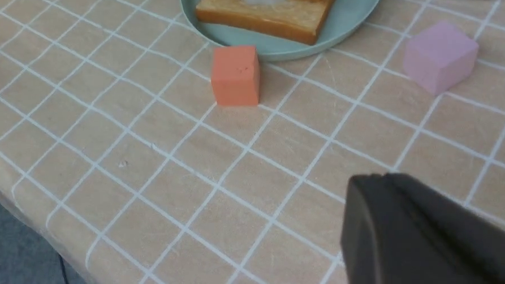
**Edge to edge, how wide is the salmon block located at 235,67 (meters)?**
I'd put it at 0.038 meters.

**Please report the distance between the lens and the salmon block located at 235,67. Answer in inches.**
It's roughly 16.2 inches from the lens.

